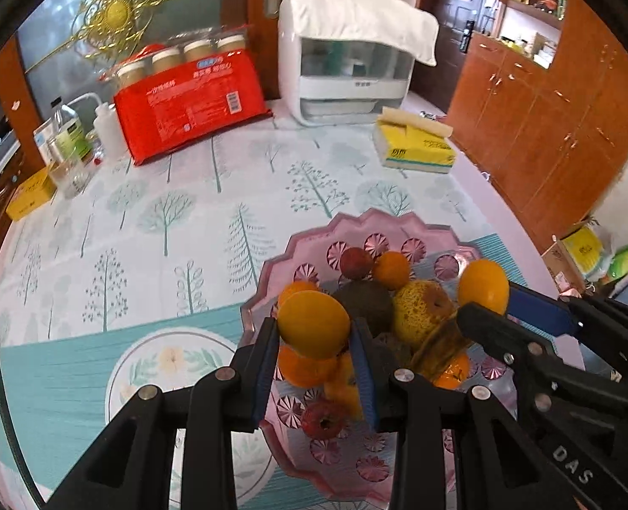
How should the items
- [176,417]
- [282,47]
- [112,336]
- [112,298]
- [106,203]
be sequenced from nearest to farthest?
[176,417]
[112,336]
[112,298]
[106,203]
[282,47]

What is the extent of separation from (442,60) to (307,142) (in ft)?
9.252

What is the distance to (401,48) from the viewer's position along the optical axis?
0.333 meters

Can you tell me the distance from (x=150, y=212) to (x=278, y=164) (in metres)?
0.219

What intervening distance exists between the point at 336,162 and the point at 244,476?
449mm

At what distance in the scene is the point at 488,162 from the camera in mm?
1545

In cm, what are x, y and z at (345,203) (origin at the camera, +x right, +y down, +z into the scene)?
(4.5, -7.2, 36.3)

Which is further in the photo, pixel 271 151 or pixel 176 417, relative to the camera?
pixel 271 151

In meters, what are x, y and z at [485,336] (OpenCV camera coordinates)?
(0.078, 0.036, 0.095)

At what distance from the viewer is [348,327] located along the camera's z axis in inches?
4.57

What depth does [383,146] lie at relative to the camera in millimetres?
410

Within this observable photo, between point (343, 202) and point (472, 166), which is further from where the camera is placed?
point (472, 166)

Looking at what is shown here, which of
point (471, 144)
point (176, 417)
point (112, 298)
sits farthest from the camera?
point (471, 144)

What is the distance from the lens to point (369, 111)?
0.483 m

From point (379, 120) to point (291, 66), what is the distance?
7.43 inches

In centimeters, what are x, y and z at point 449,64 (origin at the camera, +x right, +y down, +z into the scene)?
(142.9, -201.5, 191.5)

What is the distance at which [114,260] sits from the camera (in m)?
0.289

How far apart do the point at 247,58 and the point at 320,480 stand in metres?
0.608

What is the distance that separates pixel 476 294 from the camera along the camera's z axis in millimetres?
111

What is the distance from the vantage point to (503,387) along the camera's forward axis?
17.8 cm

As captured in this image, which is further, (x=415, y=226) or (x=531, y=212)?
(x=531, y=212)

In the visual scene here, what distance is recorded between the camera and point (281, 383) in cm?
19.2

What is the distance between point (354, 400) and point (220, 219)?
275 mm
